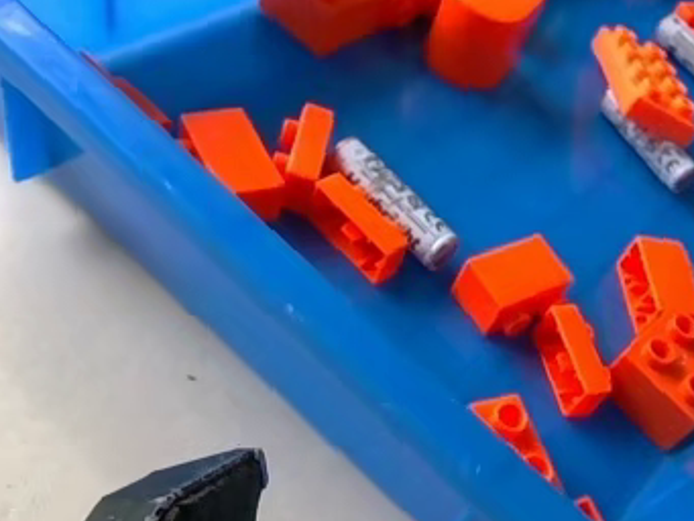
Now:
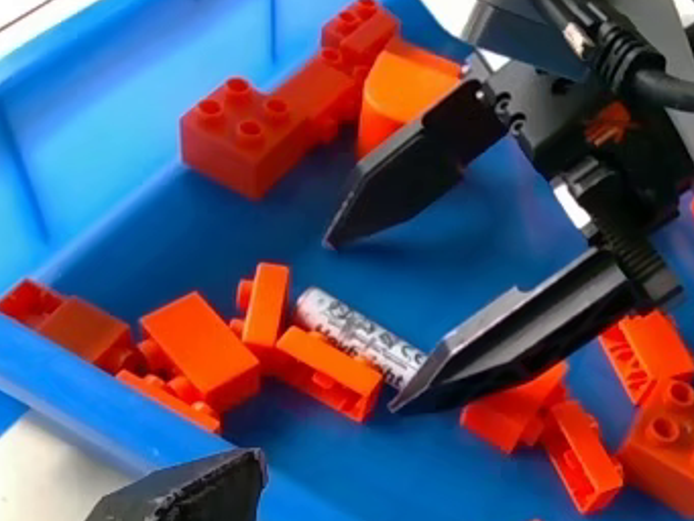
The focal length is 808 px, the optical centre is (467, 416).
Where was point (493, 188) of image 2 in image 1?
[551, 105]
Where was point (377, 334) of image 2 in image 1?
[405, 195]
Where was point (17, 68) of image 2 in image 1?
out of view
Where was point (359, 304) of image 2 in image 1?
[394, 163]
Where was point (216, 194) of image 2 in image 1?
[284, 43]
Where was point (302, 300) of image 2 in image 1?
[340, 146]
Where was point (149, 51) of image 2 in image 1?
out of view
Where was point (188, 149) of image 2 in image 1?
out of view
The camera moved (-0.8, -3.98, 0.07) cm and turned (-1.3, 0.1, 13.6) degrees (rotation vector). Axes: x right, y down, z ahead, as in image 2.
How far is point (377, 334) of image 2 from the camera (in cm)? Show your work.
In image 1: (405, 195)
Lens distortion: small
With the camera's turn undone = (405, 195) rotated by (1.3, -0.1, -13.6) degrees = (350, 196)
Shift in y = 196 − 334 = -138 px
Pixels from centre = 196 − 416 = -220 px
Depth = (focal length × move down − pixels from centre × move ahead) / shift = (808 × (-3.98) − (-220) × 0.07) / (-138) = (-3215.84 − (-15.4)) / (-138) = -3200.44 / (-138) = 23.2 cm
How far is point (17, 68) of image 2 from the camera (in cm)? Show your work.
In image 1: out of view, so can't triangulate
Depth by eye ≈ 18.8 cm
